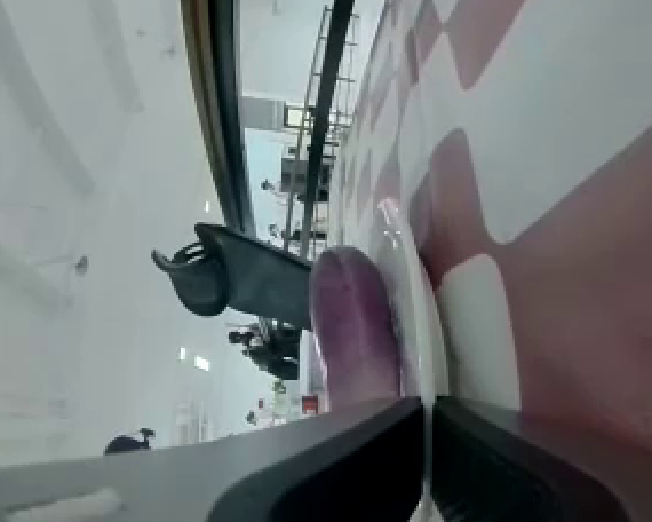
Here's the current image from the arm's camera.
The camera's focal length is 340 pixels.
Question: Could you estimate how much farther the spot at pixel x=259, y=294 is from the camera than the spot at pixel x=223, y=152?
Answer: Something like 31.1 cm.

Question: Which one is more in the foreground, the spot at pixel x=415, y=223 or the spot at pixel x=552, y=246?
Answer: The spot at pixel x=552, y=246 is closest.

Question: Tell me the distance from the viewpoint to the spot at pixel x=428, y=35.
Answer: About 18.3 cm.

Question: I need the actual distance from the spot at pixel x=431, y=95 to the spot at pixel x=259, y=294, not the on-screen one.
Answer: It comes to 93.5 cm.

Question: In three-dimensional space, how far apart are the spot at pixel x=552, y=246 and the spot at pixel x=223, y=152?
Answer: Looks like 76.0 cm.

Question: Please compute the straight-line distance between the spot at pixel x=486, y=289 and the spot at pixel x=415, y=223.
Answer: That's roughly 8.7 cm.

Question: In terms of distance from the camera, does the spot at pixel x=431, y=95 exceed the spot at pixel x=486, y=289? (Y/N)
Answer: Y

